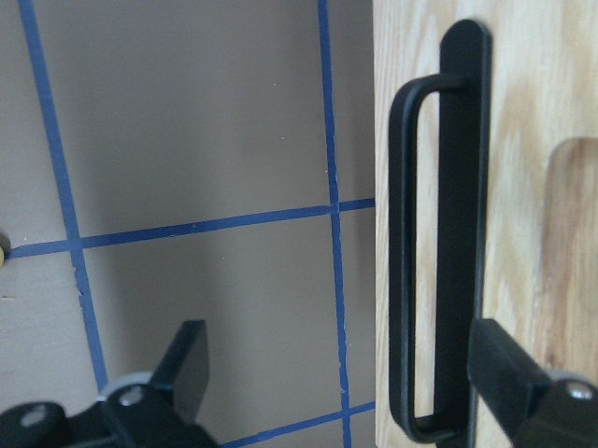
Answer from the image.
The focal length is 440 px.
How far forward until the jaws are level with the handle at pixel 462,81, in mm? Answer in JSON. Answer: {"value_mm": 59}
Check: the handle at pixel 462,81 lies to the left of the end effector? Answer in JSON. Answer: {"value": false}
